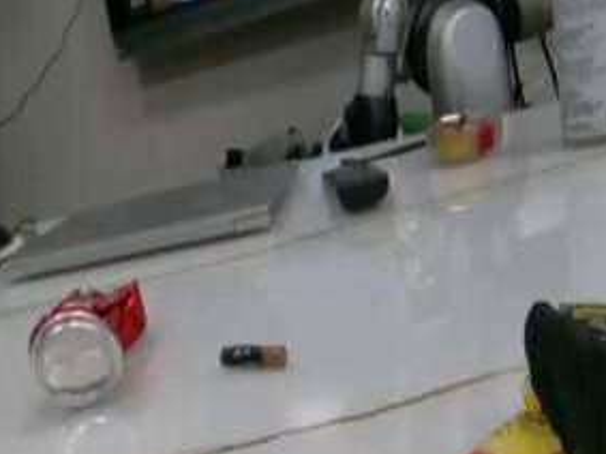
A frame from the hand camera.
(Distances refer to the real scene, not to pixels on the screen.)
The straight-line distance between pixel 343,433 and pixel 58,33 is 2.580 metres.
Comparing pixel 343,433 and pixel 294,266, the more distant object is pixel 294,266.
The camera is separated from pixel 489,375 by 0.376 metres.
The estimated depth of pixel 474,18 from the camera is 0.964 metres.
